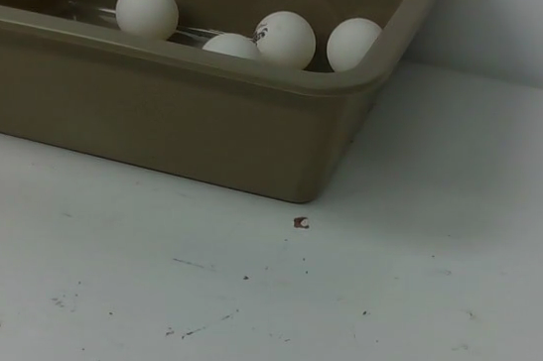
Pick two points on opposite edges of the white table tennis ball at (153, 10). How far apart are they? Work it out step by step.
Physical size ≈ 3.9 cm
Edges: (117, 2), (178, 17)
Apparent size = √((178 − 117)² + (17 − 2)²) = 63 px
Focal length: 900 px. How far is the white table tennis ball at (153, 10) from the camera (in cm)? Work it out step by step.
Depth = focal length × physical size / apparent size = 900 × 3.9 / 63 = 55.7 cm
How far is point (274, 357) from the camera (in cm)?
39.1
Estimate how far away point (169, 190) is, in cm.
48.0
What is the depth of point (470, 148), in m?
0.538
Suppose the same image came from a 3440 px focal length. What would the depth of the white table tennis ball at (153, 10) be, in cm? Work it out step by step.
Depth = focal length × physical size / apparent size = 3440 × 3.9 / 63 = 213.0 cm
